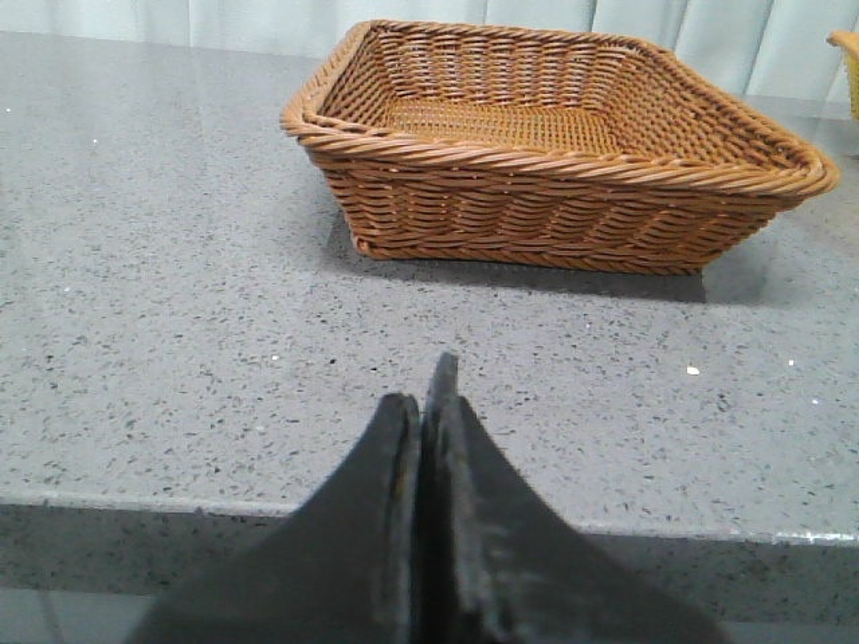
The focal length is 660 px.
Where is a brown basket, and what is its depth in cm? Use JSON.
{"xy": [424, 181], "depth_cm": 27.2}
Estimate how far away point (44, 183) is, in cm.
36.9
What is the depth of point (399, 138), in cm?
26.0
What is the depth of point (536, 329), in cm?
27.4
